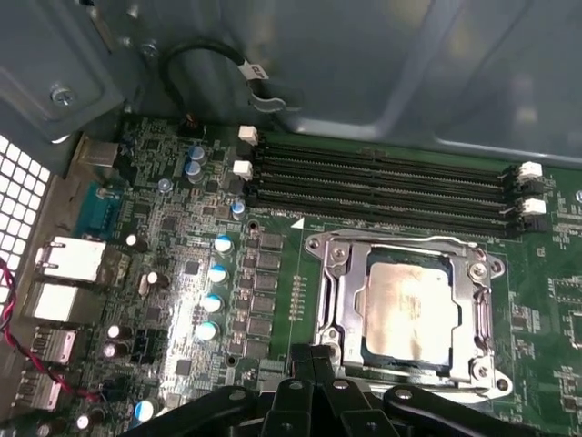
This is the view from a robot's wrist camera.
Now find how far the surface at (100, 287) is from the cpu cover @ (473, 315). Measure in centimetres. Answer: 17.4 cm
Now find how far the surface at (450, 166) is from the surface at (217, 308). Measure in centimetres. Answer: 14.5 cm
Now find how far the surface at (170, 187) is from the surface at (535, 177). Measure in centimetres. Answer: 18.9 cm
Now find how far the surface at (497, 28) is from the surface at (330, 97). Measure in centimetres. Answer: 7.6 cm
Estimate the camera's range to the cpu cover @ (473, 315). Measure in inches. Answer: 6.7 in
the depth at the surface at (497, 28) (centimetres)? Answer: 12.7 cm
